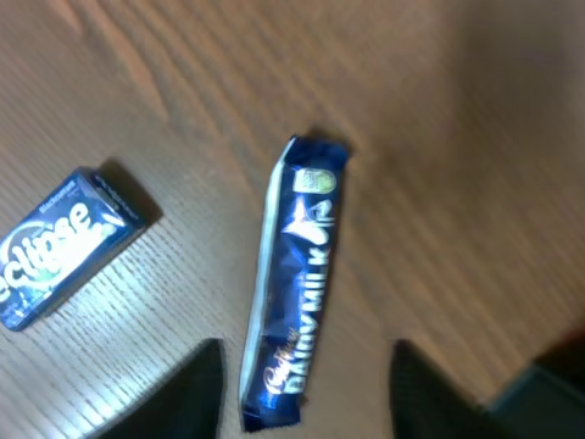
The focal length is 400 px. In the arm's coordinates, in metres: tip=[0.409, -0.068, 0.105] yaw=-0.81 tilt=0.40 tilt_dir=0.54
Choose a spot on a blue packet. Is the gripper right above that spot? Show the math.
Blue packet: pixel (305, 183)
Where the gripper would land: (283, 277)
Gap right in the image ≈ 0.010 m
Gap up in the image ≈ 0.045 m
Image right, in the arm's axes = (cos(yaw), sin(yaw)) = (cos(-0.81), sin(-0.81)) = (0.689, -0.724)
Image up, in the arm's axes = (-sin(yaw), cos(yaw)) = (0.724, 0.689)
Move = gap right * image right + gap up * image up = 0.010 * (0.689, -0.724) + 0.045 * (0.724, 0.689) = (0.039, 0.024) m
Target = tip + move = (0.409, -0.068) + (0.039, 0.024) = (0.448, -0.044) m
Distance to move = sqrt(0.039^2 + 0.024^2) = 0.046 m
Lined up (within 0.02 m)? 0.046 >= 0.02, so no
